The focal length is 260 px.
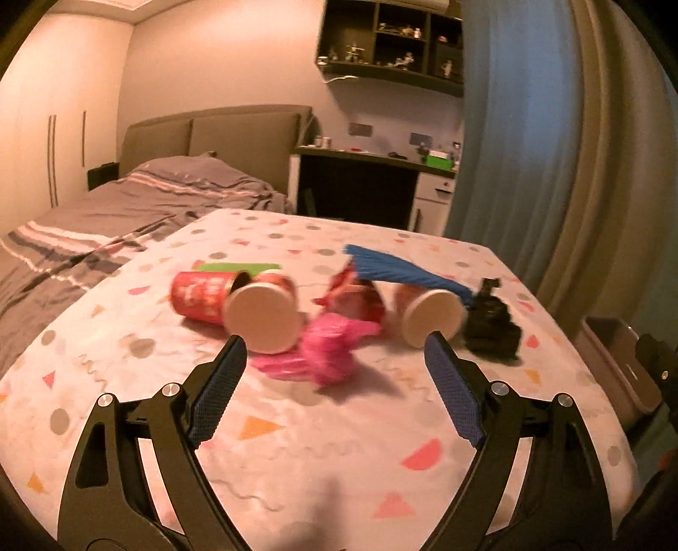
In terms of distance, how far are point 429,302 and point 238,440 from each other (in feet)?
0.717

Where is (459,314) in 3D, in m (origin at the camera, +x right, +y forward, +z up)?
(0.136, 0.263, -0.048)

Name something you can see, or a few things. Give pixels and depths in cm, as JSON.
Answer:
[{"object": "red can", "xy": [198, 297], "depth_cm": 23.3}, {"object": "spotted tablecloth", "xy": [322, 427], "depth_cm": 17.8}, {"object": "blue pleated paper", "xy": [402, 271], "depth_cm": 26.2}, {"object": "crumpled pink wrapper", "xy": [326, 351], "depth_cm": 20.1}]

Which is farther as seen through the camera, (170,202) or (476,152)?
(170,202)

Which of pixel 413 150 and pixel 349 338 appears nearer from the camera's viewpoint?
pixel 349 338

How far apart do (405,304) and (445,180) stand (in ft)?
4.138

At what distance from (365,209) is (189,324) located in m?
1.495

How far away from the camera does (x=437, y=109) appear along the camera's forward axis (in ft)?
5.140

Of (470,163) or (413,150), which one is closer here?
(470,163)

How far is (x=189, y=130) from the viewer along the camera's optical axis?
1.549 metres

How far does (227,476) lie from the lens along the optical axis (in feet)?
0.411

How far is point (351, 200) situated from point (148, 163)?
1.479m

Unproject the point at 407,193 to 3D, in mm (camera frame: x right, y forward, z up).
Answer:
(419, 1456, 457)

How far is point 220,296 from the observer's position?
22.8cm

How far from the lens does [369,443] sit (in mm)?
168

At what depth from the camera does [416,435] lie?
0.175m

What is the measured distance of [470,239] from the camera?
1.052 metres

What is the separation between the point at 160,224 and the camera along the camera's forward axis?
0.774 metres
